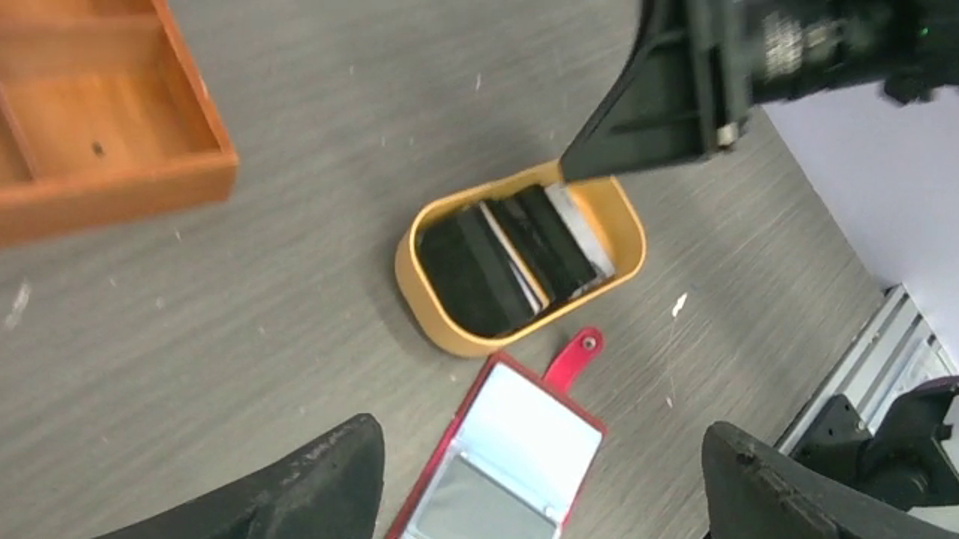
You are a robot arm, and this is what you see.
**How much do the fingers need to go left or right to get in line with the tan tray at (72, 138)? No need to be exact. Write numbers in words.**
Twenty-six centimetres left

**Where is the red card holder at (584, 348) left-right relative to the gripper fingers, and how far? No need to be exact. Write numbers in words.**
Three centimetres right

**How far does the TCP still need to travel forward to reach the level of the red card holder? No need to be exact. Write numbers in words.**
Twenty-two centimetres

